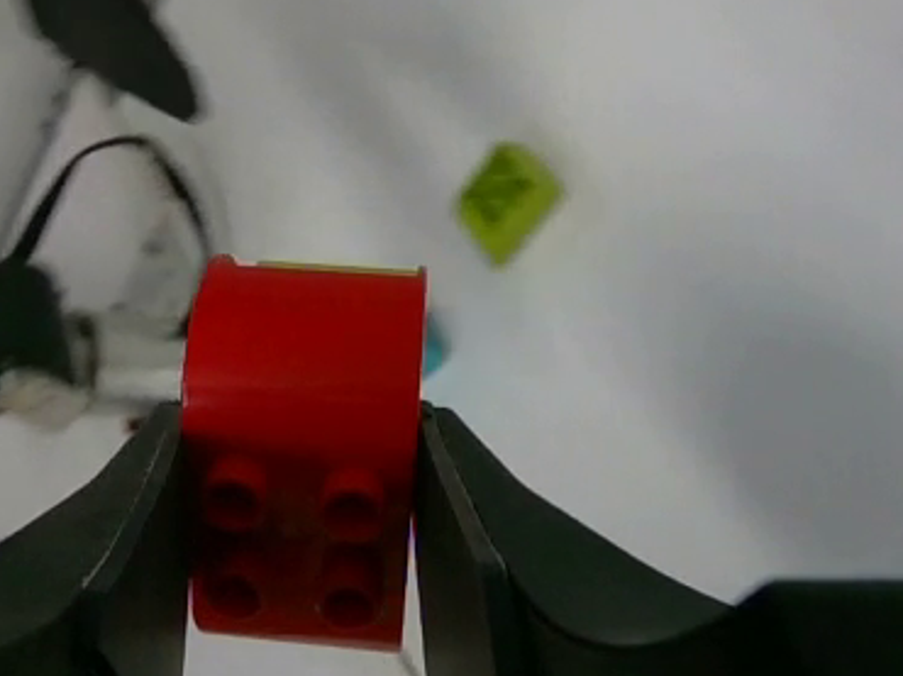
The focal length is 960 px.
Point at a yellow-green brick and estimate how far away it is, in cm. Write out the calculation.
Pixel: (508, 198)
Opposite edges: (473, 238), (541, 158)
Size in the image = √((541 - 473)² + (238 - 158)²) = 105 px
Physical size ≈ 4.5 cm
Depth = focal length × physical size / size in the image = 960 × 4.5 / 105 = 41.1 cm
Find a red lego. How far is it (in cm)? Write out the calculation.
Pixel: (301, 352)
Opposite edges: (283, 638), (311, 266)
Size in the image = √((311 - 283)² + (638 - 266)²) = 373 px
Physical size ≈ 5.4 cm
Depth = focal length × physical size / size in the image = 960 × 5.4 / 373 = 13.9 cm
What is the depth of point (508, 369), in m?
0.431
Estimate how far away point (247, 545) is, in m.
0.134
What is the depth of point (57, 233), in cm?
80.6
